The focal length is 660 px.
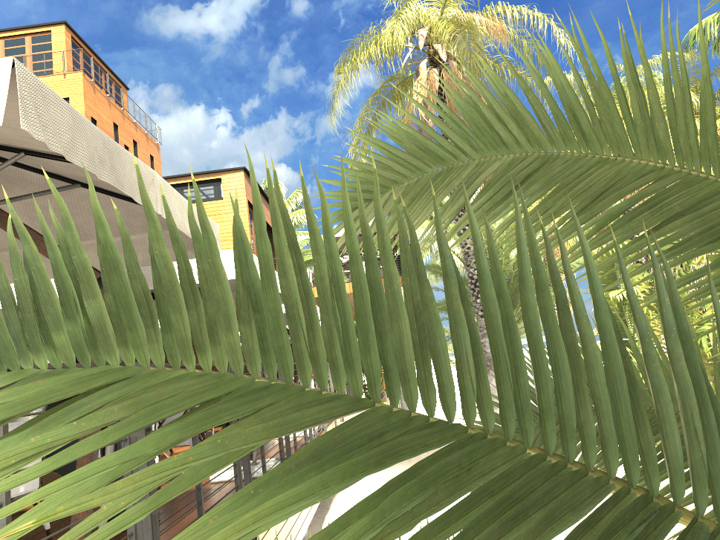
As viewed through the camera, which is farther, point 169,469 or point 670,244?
point 670,244

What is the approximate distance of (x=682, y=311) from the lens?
66 centimetres

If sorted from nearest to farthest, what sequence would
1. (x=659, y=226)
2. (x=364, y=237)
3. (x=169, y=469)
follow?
(x=169, y=469), (x=364, y=237), (x=659, y=226)

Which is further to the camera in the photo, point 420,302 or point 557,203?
point 557,203

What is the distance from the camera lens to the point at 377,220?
73 centimetres

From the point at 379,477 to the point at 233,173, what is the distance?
9.74 metres

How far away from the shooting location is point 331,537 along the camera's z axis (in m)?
0.45

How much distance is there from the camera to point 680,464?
0.55 meters

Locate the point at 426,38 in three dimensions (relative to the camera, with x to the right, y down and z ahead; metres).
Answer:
(1.72, -6.04, 17.07)

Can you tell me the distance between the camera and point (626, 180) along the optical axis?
1.31m

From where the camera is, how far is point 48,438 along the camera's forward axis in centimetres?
53

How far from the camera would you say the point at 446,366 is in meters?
0.63

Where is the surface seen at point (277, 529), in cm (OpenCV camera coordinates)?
(-65, 205, 525)

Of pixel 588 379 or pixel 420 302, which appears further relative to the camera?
pixel 420 302

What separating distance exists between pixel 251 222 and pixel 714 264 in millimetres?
20223

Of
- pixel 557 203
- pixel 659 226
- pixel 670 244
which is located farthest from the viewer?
pixel 670 244

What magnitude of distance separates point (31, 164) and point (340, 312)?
333 centimetres

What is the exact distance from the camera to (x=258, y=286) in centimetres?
72

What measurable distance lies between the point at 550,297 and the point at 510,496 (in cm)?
23

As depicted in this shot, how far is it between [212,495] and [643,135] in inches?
189

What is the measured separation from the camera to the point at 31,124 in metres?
1.97

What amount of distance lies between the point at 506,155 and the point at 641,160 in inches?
14.0

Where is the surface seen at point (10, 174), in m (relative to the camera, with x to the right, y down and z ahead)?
(-1.90, -0.52, 3.56)
